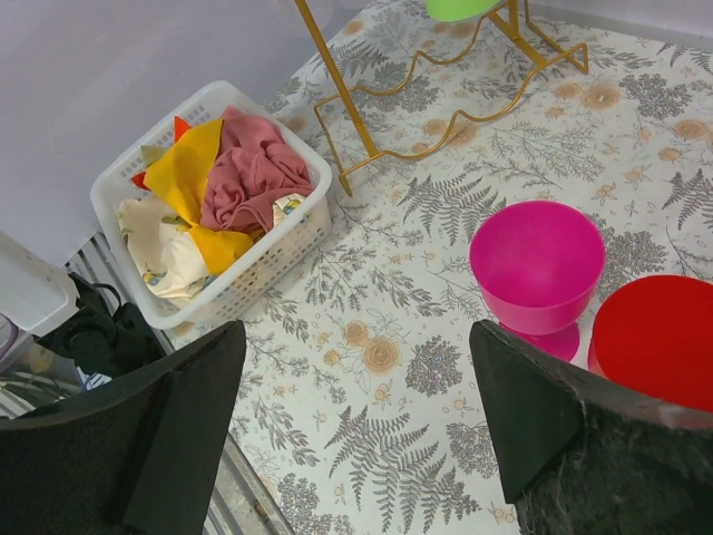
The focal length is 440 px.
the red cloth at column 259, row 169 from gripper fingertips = 40.9 centimeters
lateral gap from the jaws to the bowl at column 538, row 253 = Right: 14.3 centimeters
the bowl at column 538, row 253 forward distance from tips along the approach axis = 15.5 centimeters
